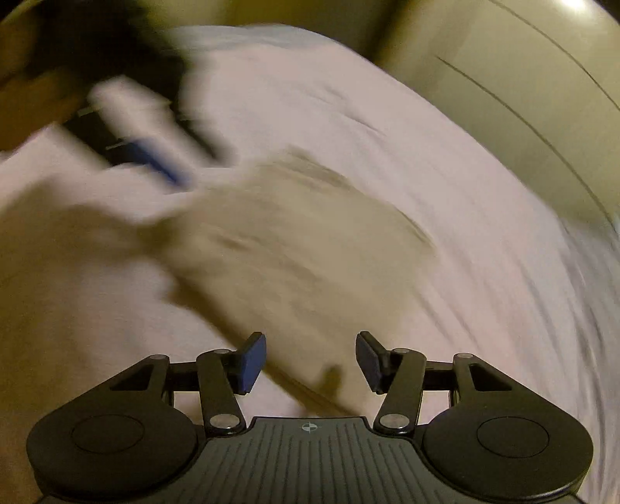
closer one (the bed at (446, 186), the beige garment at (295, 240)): beige garment
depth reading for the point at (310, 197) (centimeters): 34.7
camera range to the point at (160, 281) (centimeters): 21.5
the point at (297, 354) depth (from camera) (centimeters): 21.5
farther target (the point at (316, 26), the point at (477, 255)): point at (316, 26)
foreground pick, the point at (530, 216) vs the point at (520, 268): point at (520, 268)
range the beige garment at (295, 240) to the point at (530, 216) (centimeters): 81.0
